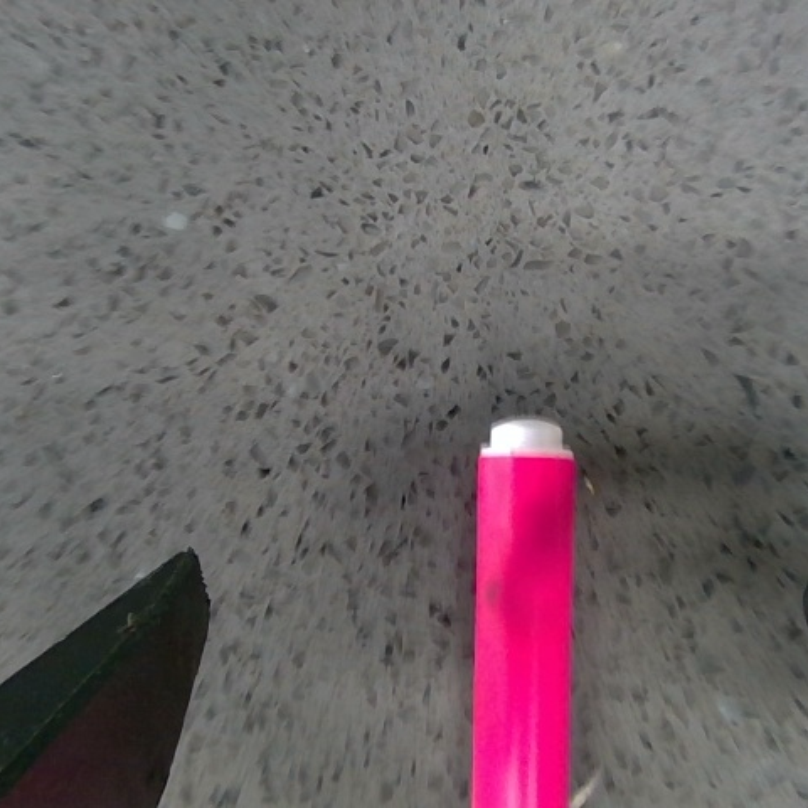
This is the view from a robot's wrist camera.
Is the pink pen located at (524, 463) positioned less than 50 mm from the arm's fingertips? yes
